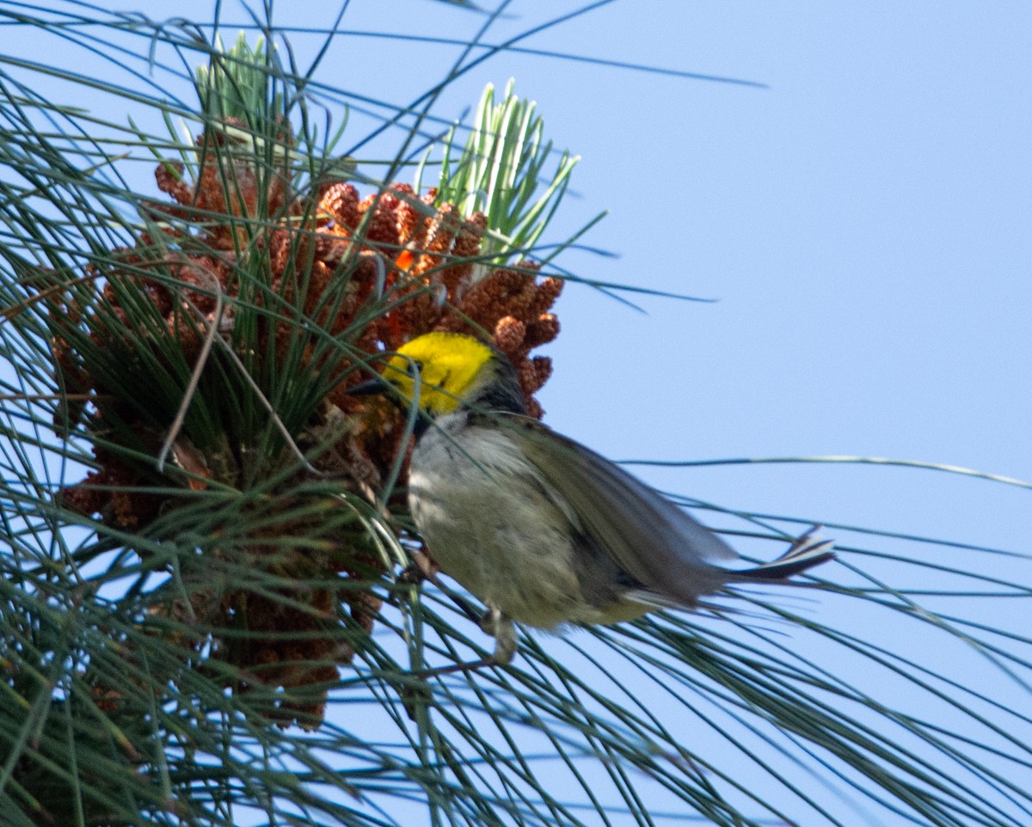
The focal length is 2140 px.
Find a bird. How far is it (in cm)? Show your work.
Pixel: (547, 505)
Edges: (357, 386), (696, 604)
Apparent size = √((696 − 357)² + (604 − 386)²) = 403 px
Actual size ≈ 10.0 cm
Distance = focal length × actual size ÷ apparent size = 2140 × 10.0 ÷ 403 = 53.1 cm
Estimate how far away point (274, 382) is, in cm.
47.5
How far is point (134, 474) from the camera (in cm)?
48.5
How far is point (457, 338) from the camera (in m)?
0.524
